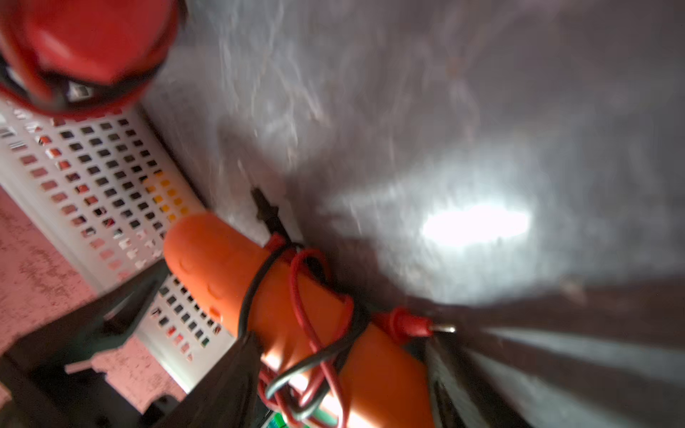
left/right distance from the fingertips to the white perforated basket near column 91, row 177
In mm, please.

212 millimeters left, more or less.

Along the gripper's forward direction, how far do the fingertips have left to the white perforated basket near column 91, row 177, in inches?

Around 5.1 inches to go.

